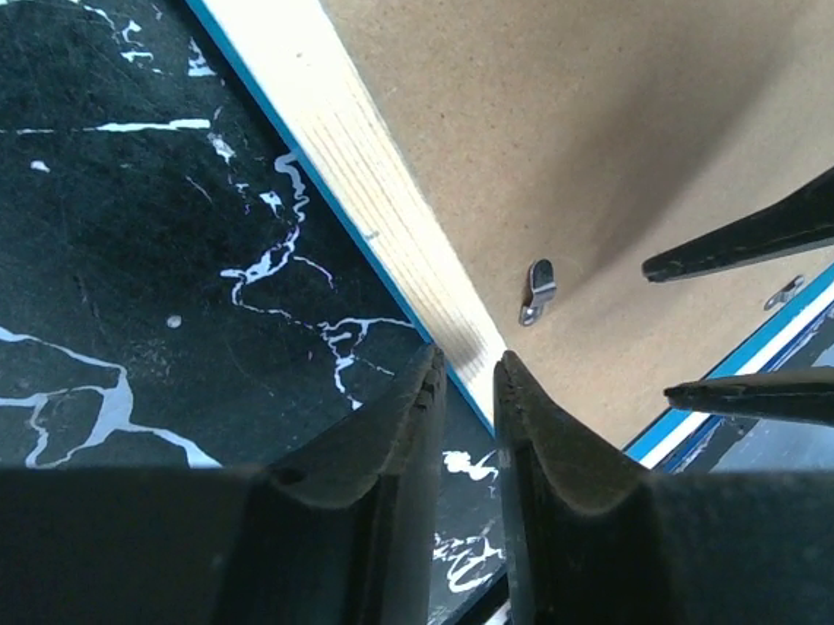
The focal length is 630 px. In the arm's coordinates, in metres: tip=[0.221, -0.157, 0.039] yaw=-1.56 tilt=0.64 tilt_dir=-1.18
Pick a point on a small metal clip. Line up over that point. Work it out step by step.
Small metal clip: at (541, 278)
Going straight down, the gripper lands at: (448, 336)
Error right in the image ≈ 0.031 m
Error up in the image ≈ 0.004 m
Image right, in the arm's axes = (cos(yaw), sin(yaw)) = (cos(-1.56), sin(-1.56)) = (0.011, -1.000)
Image up, in the arm's axes = (-sin(yaw), cos(yaw)) = (1.000, 0.011)
Move = error right * image right + error up * image up = 0.031 * (0.011, -1.000) + 0.004 * (1.000, 0.011) = (0.004, -0.031) m
Goal = tip + move = (0.221, -0.157) + (0.004, -0.031) = (0.225, -0.188) m
Length of the move = sqrt(0.004^2 + (-0.031)^2) = 0.031 m
Lined up before moving (within 0.02 m)? 0.031 >= 0.02, so no
